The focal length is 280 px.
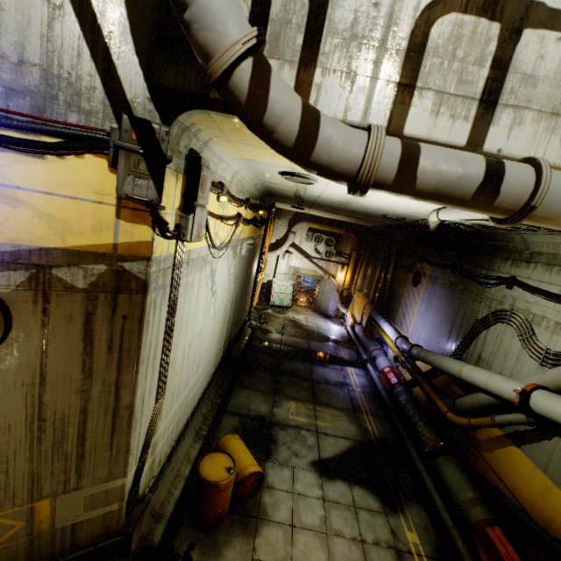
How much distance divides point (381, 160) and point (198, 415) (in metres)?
8.18

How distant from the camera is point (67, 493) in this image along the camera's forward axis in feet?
12.3

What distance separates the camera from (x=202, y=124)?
354 centimetres

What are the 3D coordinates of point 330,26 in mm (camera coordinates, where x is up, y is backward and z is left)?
(2550, -2818, -498)

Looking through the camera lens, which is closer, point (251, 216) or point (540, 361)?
point (540, 361)

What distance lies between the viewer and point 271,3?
9.21 feet

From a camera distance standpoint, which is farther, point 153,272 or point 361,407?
point 361,407

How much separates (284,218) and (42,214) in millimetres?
18648

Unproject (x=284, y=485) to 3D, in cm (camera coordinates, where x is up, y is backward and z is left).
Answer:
(-499, -683, -10)

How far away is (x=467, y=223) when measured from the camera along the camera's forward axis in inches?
274

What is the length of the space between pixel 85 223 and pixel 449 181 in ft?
12.0

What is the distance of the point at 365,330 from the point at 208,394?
1025 cm

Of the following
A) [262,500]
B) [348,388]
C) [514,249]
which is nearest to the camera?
[262,500]

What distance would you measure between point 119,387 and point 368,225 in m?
18.6

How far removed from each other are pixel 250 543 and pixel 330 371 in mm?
8069

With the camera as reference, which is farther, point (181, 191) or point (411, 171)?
point (181, 191)

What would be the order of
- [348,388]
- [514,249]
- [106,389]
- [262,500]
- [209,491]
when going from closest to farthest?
[106,389]
[209,491]
[262,500]
[514,249]
[348,388]

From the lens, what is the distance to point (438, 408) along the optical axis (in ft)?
28.1

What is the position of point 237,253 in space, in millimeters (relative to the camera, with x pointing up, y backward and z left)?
(862, -9039, 1370)

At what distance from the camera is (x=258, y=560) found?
522cm

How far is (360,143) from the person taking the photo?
2471 millimetres

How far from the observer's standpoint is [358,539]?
595cm

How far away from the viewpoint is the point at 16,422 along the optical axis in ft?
10.6
